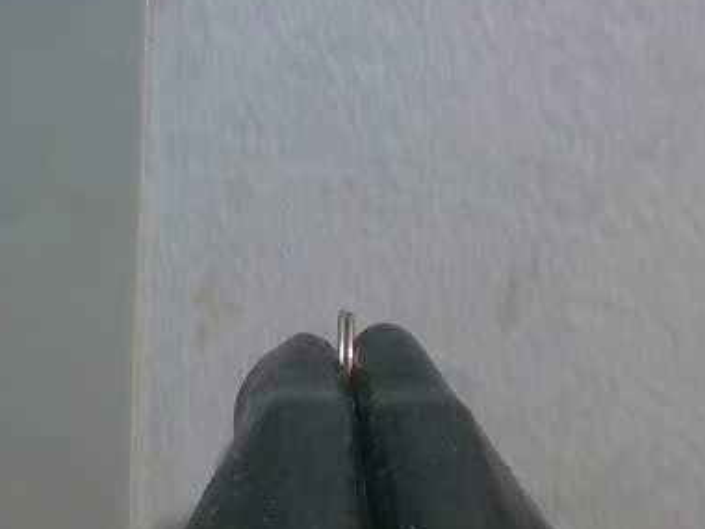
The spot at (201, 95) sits 18 cm from the camera.
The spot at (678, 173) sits 16 cm from the camera.
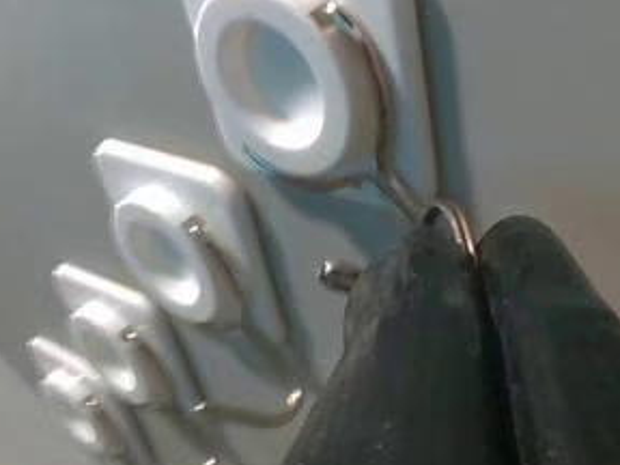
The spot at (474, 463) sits 6 cm from the camera.
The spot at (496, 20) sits 11 cm from the camera.
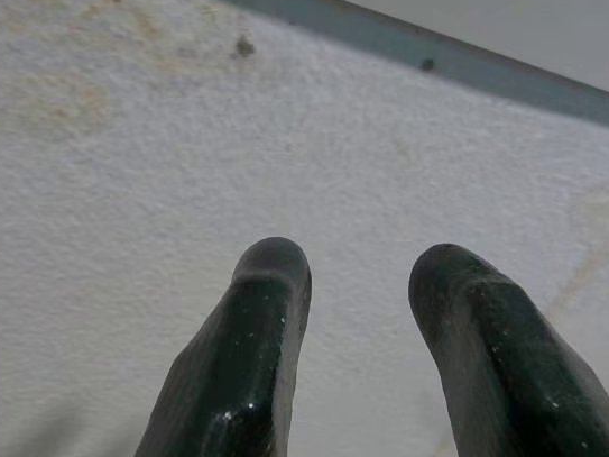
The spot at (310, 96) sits 12 cm from the camera.
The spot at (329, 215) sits 15 cm from the camera.
